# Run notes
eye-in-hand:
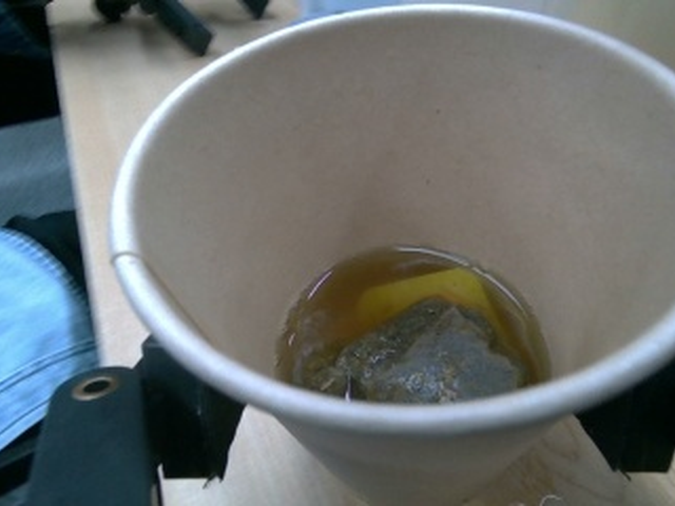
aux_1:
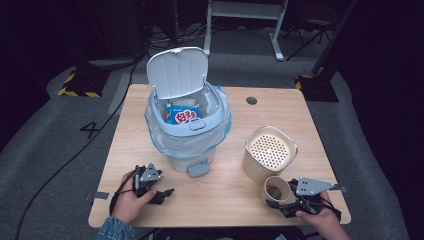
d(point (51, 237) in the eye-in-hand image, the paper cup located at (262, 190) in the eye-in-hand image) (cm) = 25.6
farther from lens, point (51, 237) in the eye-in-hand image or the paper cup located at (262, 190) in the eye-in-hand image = point (51, 237) in the eye-in-hand image
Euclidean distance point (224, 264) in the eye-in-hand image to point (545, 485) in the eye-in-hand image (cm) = 10.4
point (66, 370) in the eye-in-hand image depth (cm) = 21.7
